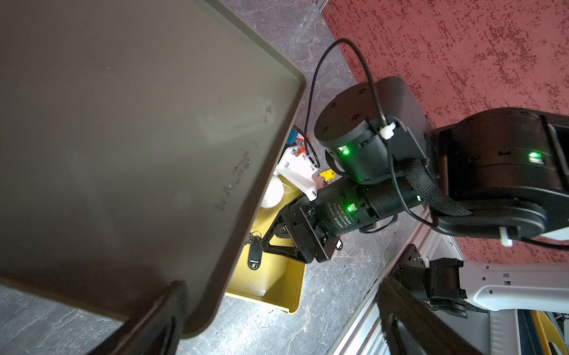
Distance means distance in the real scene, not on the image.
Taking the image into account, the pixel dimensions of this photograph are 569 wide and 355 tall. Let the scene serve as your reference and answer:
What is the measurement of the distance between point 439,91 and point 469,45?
0.10 meters

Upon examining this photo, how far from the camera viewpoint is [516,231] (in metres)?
0.12

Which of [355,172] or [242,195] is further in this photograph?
[355,172]

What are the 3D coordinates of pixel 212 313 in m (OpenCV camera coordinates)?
(-0.035, 0.065, 0.100)

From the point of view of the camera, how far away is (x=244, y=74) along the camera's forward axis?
0.16 m

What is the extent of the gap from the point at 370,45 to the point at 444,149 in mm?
592

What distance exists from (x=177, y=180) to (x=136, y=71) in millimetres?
68

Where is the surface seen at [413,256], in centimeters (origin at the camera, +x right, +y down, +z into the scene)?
(34.0, 19.6, 51.8)

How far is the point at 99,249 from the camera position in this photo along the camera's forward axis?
93 mm

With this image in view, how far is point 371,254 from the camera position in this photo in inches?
18.23

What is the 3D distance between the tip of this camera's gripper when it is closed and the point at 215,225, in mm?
52

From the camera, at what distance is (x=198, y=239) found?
11.3 centimetres

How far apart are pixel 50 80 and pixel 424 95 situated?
72.4 centimetres

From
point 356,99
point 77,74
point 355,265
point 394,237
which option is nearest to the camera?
point 77,74

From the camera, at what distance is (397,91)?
137 mm

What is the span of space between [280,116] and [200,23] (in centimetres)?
8.9

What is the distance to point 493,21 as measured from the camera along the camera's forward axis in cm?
43.5

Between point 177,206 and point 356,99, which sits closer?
point 177,206

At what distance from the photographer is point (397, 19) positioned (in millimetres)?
556

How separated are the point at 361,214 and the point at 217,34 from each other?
0.650 ft

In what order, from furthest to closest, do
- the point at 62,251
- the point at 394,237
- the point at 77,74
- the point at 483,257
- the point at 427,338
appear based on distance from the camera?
the point at 483,257
the point at 394,237
the point at 77,74
the point at 62,251
the point at 427,338

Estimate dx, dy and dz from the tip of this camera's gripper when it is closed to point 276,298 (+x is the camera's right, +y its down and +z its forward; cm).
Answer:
(-0.9, 13.6, 22.9)

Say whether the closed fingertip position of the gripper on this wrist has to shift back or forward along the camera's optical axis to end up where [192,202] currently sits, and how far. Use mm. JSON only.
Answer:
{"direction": "forward", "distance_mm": 22}

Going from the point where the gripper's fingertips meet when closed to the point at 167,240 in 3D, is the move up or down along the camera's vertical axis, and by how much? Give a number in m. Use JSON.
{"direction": "up", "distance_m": 0.018}

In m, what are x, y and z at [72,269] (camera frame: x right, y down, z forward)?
(-0.091, 0.038, 0.087)

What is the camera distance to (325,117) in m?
0.17

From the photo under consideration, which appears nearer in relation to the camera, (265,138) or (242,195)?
(242,195)
